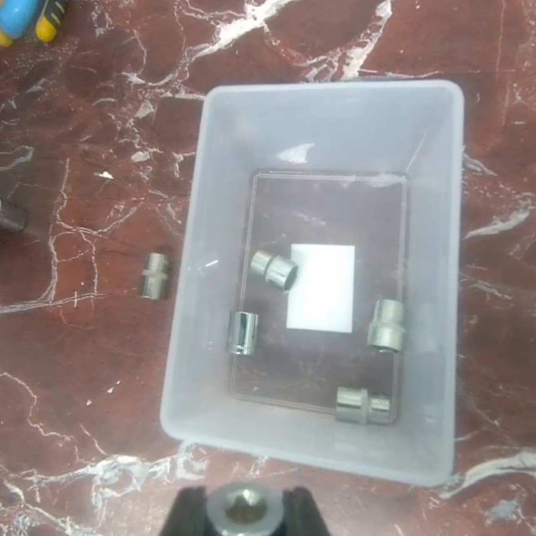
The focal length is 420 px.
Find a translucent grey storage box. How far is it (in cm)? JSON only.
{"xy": [385, 129], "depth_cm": 20.3}
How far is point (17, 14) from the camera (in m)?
0.297
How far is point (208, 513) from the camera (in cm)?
8.0
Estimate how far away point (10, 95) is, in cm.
31.8
